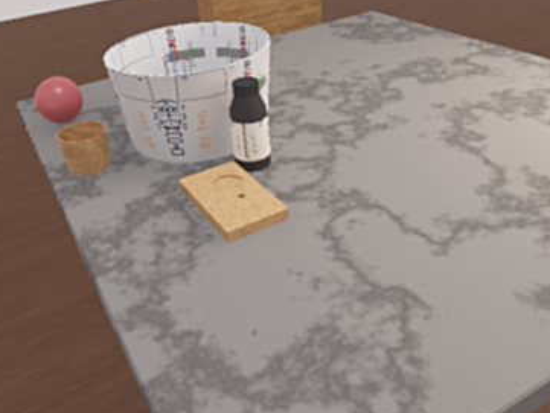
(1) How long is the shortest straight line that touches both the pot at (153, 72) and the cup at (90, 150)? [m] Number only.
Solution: 0.03
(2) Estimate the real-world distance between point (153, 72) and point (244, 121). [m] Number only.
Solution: 0.24
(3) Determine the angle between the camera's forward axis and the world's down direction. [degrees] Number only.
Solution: 56
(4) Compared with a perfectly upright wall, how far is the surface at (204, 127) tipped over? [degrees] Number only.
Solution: 6
